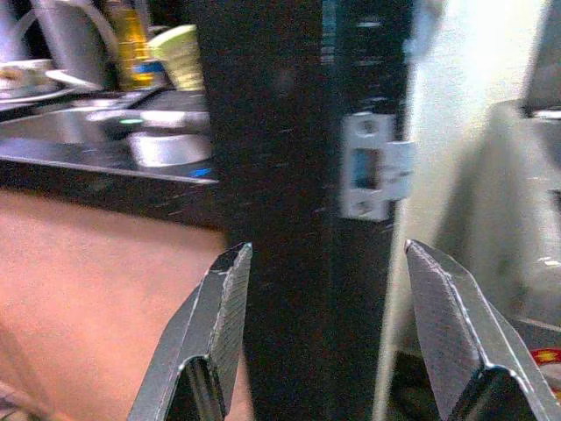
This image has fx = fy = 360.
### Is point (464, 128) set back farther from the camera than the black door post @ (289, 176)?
Yes

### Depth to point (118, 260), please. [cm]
49.0 centimeters

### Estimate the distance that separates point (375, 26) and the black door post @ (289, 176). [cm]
10.2 centimeters

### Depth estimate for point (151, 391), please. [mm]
63 millimeters

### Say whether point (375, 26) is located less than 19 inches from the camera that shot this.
Yes

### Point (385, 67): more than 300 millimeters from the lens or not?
No

